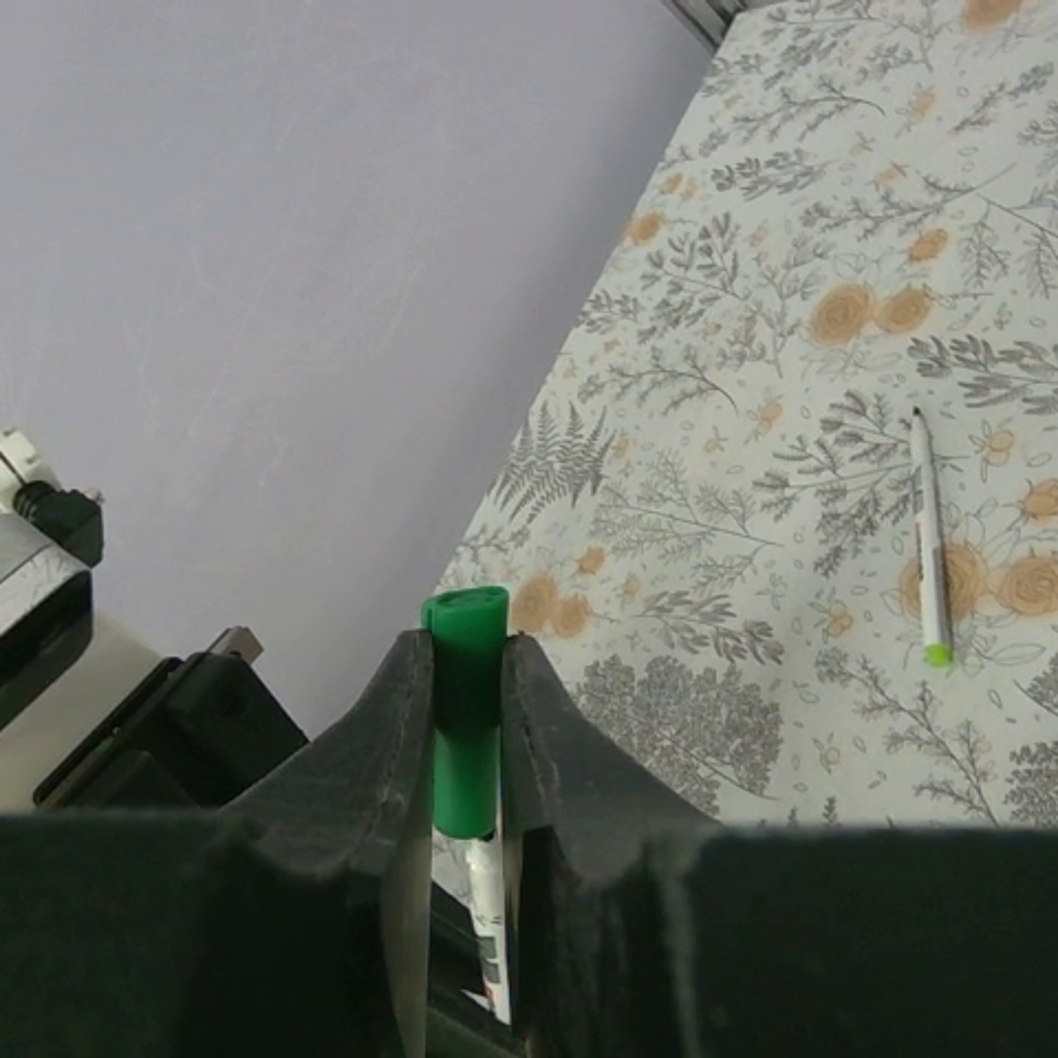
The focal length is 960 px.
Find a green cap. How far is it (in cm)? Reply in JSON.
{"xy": [463, 616], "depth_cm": 13.8}
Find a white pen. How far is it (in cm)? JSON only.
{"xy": [937, 640], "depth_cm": 41.4}
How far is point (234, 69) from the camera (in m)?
0.629
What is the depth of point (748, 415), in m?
0.565
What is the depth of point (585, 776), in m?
0.089
